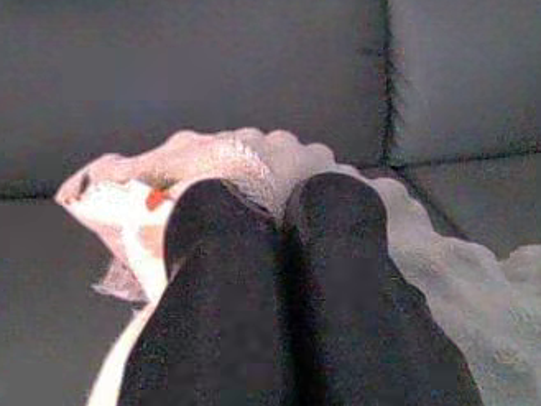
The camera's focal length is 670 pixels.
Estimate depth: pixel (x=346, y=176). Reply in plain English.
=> The distance from the camera to pixel (x=346, y=176) is 10.0 centimetres.
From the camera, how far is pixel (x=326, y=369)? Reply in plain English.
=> In camera coordinates, pixel (x=326, y=369) has a depth of 6.2 centimetres.
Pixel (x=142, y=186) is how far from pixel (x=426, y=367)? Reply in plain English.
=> The vector from pixel (x=426, y=367) to pixel (x=142, y=186) has a length of 8.0 centimetres.
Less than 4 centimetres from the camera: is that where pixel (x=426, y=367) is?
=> No
